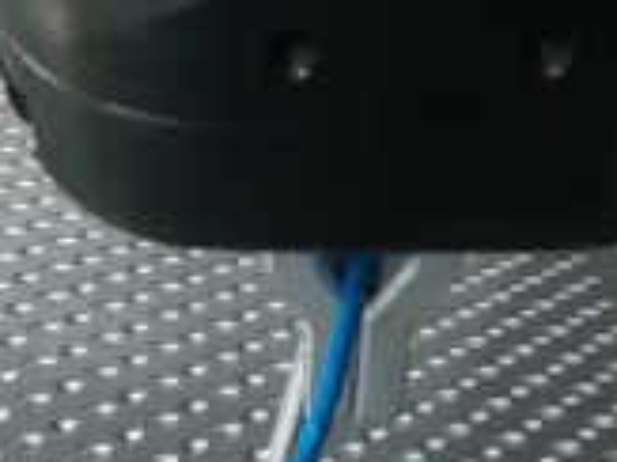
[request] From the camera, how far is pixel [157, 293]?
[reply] about 41.5 cm
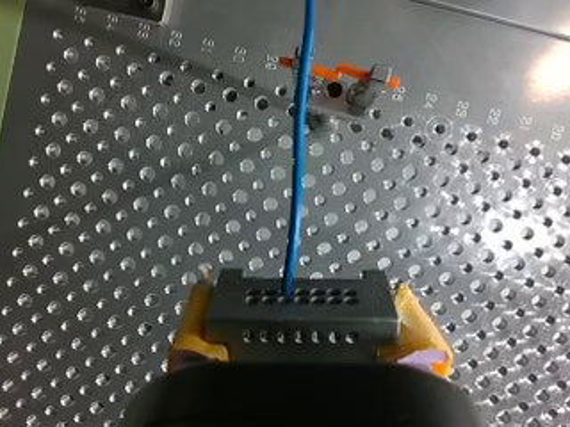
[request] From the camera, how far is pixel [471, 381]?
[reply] about 34.5 cm
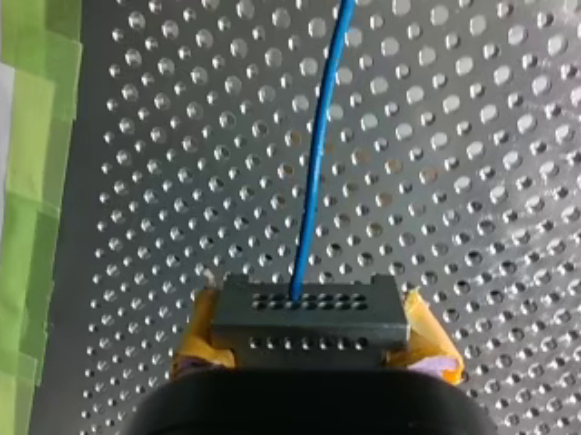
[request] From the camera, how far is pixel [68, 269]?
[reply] about 37.9 cm
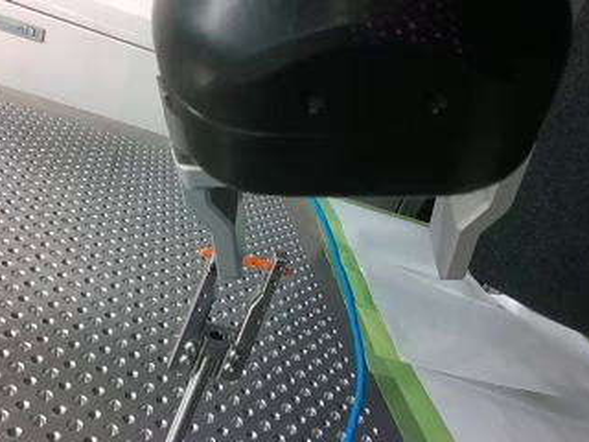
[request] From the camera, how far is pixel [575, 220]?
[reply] about 78.6 cm
